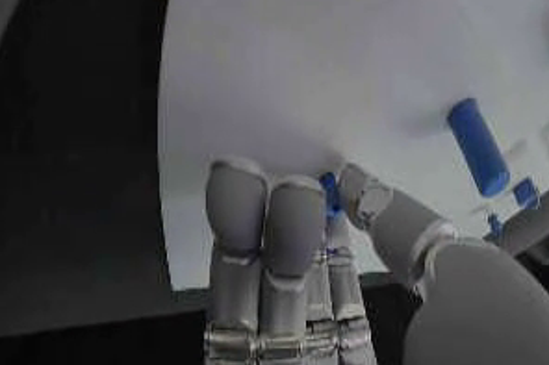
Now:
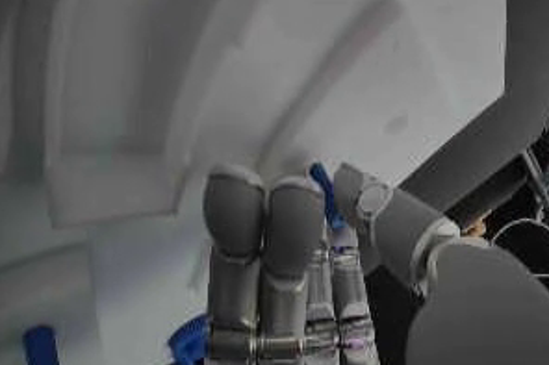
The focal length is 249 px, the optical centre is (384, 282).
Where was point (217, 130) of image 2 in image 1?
out of view
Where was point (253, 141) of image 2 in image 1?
out of view
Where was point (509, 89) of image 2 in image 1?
out of view
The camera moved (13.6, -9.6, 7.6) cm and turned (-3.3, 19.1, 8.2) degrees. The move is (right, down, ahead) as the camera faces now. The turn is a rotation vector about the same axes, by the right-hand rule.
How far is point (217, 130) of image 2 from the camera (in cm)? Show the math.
In image 1: out of view, so can't triangulate
Depth by eye ≈ 7.1 cm
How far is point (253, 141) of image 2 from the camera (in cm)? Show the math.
In image 1: out of view, so can't triangulate
Depth by eye ≈ 8.8 cm
